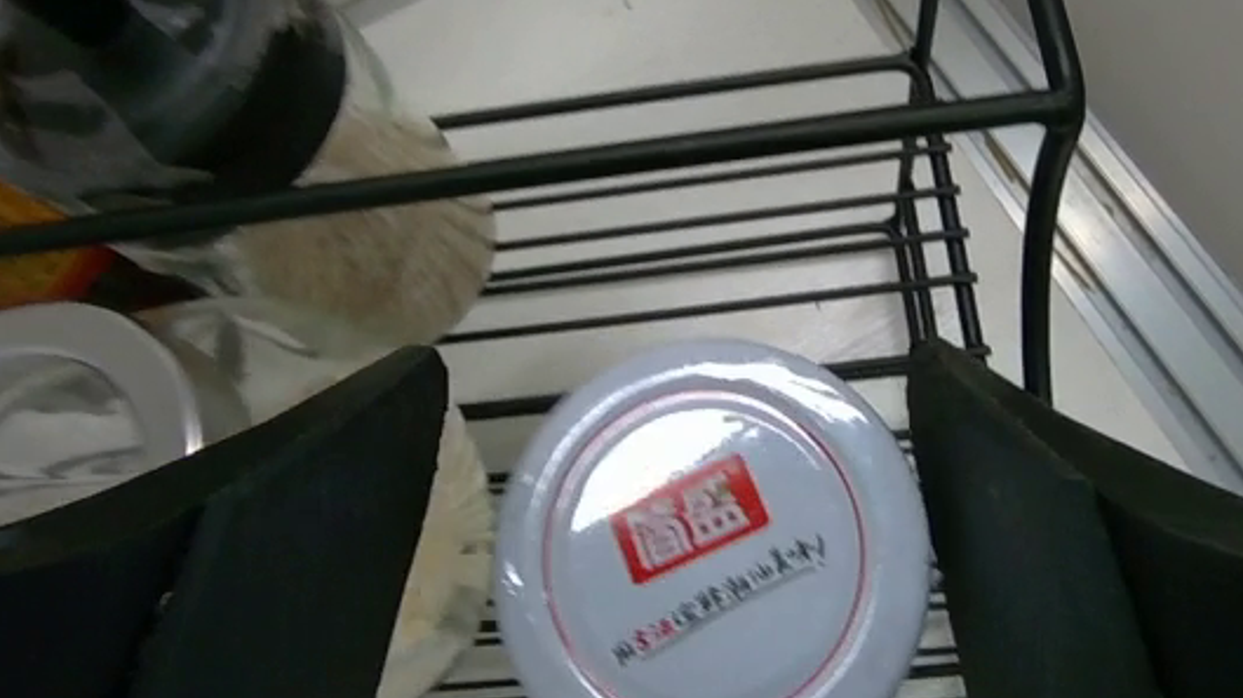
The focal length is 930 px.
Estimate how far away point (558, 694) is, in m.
0.117
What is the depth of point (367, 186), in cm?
14.7
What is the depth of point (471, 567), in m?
0.204
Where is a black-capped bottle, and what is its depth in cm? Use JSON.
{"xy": [165, 50], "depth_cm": 15.0}
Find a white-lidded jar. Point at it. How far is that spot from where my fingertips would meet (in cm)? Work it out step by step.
Where the fingertips would meet: pixel (674, 362), depth ≈ 14.9 cm
White-lidded jar: pixel (715, 560), depth ≈ 12.1 cm
Forward = object depth - fingertip depth = 12.1 - 14.9 = -2.8 cm
Right of the fingertips ≈ 0.6 cm
Down from the fingertips ≈ 2.2 cm
Straight-line distance = √(forward² + right² + down²) = √((-2.8)² + 0.6² + 2.2²) = 3.6 cm
